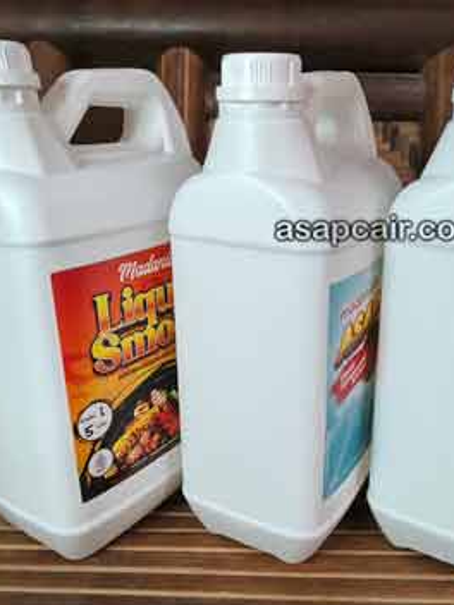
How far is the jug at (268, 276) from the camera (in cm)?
40.1
